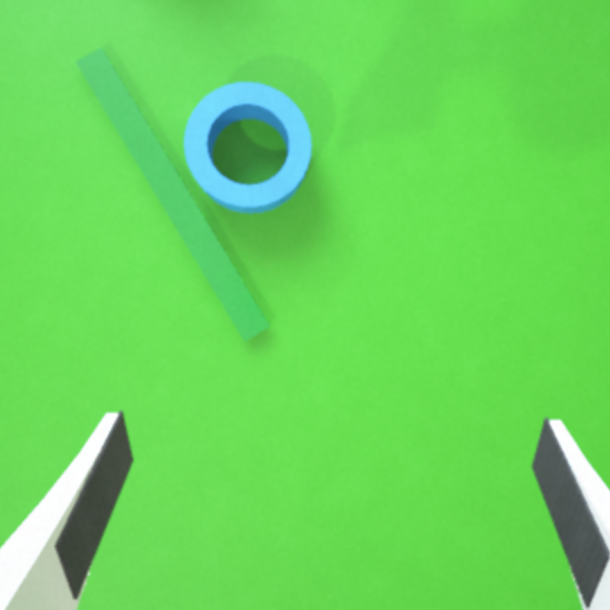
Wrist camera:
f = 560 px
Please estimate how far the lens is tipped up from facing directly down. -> 4°
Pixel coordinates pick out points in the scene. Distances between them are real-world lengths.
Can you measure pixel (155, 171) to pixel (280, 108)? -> 6cm
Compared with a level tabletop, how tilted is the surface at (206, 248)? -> 1°
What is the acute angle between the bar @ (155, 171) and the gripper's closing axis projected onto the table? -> 58°
